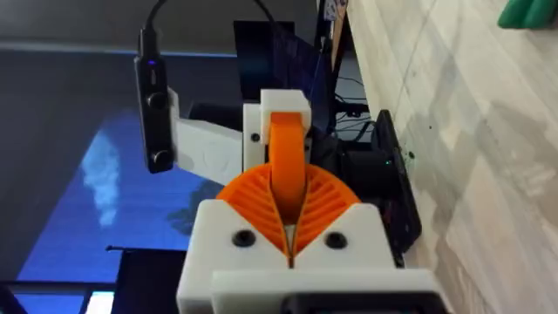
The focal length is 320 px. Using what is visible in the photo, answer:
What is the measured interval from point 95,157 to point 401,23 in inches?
113.53

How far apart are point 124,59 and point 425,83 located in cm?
362.2

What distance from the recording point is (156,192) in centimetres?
260.0

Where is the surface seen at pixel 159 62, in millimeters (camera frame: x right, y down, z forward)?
(-122, -89, 316)

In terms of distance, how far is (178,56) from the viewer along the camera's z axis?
3.465 metres

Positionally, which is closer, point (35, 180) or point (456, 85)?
point (456, 85)

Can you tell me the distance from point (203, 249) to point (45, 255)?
280.6 cm

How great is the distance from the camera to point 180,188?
2631mm

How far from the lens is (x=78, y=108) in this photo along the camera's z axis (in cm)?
296.9

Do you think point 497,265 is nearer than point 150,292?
Yes

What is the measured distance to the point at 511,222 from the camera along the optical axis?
224 millimetres

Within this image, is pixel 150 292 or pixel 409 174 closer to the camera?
pixel 409 174

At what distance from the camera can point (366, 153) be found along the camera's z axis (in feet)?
1.433

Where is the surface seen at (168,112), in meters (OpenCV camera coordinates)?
(-0.118, -0.042, 0.329)

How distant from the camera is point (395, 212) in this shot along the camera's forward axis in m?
0.407

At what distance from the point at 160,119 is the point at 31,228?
2750 mm

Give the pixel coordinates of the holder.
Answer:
(283,110)

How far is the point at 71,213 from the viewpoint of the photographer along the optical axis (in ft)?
8.036
